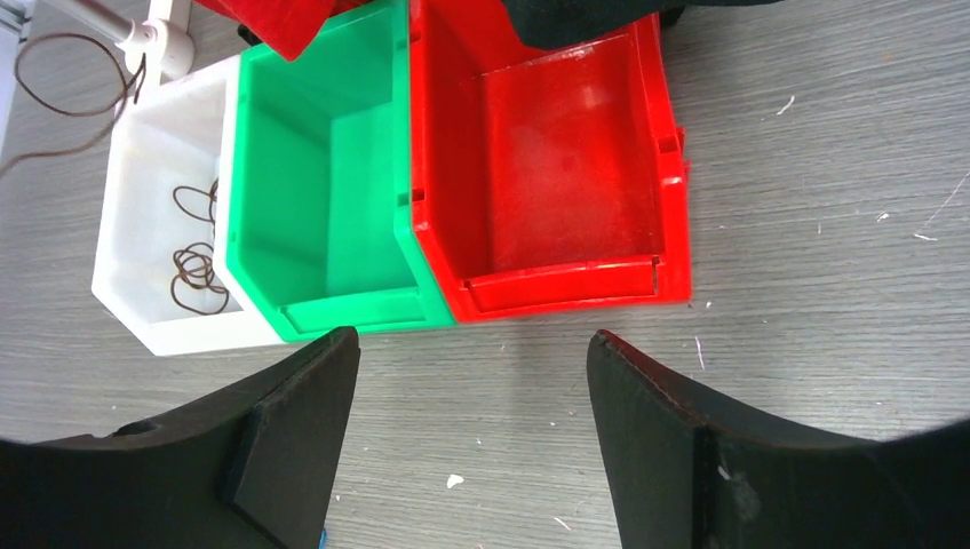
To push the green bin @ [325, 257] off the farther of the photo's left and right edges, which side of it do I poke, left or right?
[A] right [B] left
B

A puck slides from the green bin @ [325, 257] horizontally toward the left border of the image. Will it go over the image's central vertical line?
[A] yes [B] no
B

